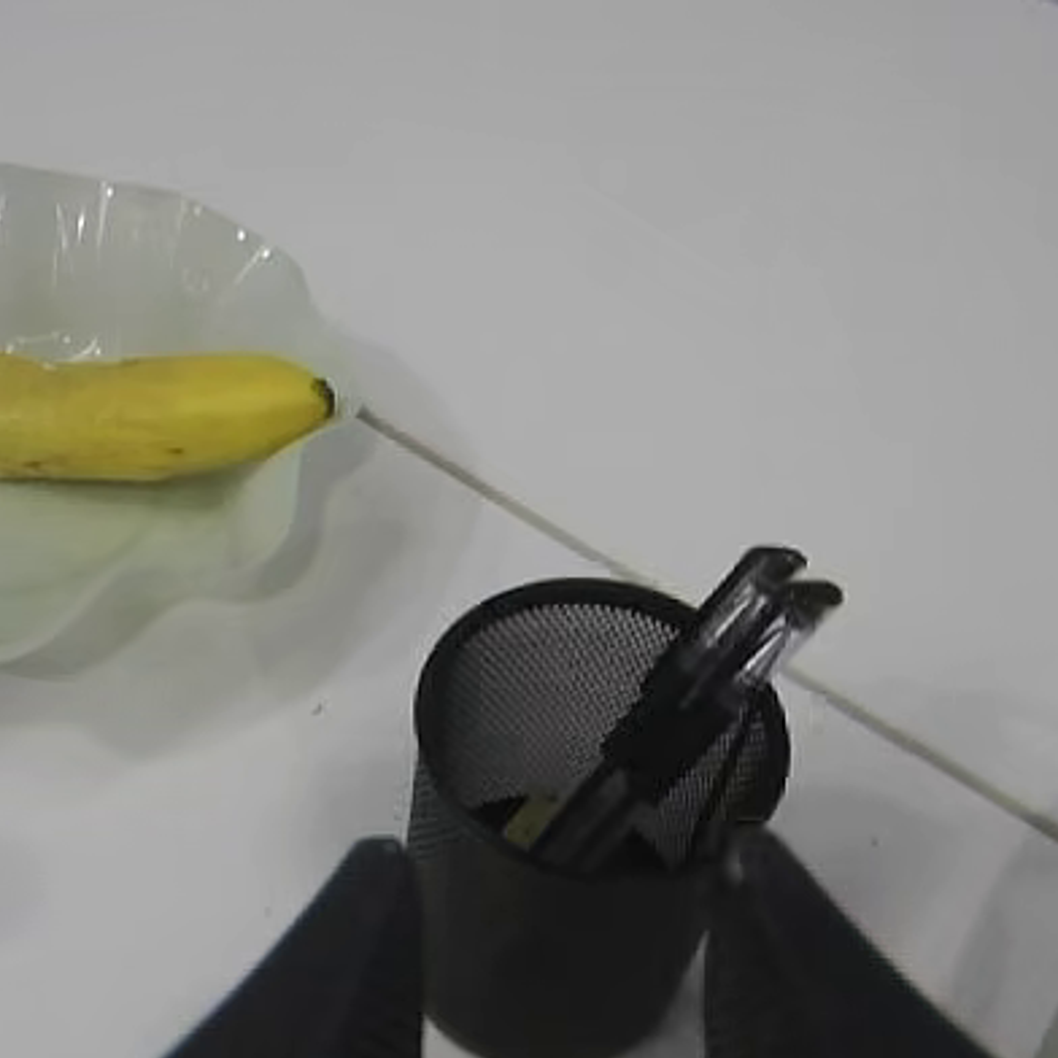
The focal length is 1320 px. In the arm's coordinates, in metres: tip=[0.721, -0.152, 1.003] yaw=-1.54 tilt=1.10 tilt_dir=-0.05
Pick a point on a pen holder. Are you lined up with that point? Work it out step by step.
Pen holder: pixel (581, 840)
Where the gripper would land, going straight down: below the picture
Error right in the picture ≈ 0.037 m
Error up in the picture ≈ 0.098 m
Picture right, in the arm's axes = (cos(yaw), sin(yaw)) = (cos(-1.54), sin(-1.54)) = (0.031, -1.000)
Picture up, in the arm's axes = (-sin(yaw), cos(yaw)) = (1.000, 0.031)
Move = error right × picture right + error up × picture up = 0.037 × (0.031, -1.000) + 0.098 × (1.000, 0.031) = (0.099, -0.034) m
Target = tip + move = (0.721, -0.152) + (0.099, -0.034) = (0.820, -0.186) m
Length of the move = √(0.099² + (-0.034)²) = 0.105 m
Lined up (within 0.02 m)? 0.105 ≥ 0.02, so no
